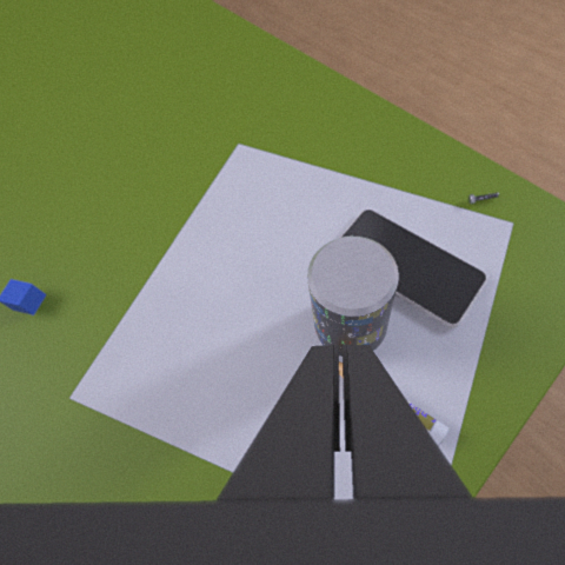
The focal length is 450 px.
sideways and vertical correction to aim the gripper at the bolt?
Go 16.3 centimeters right and 2.4 centimeters up.
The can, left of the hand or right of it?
Right for the can.
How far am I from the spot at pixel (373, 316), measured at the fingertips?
It measures 21.7 centimeters.
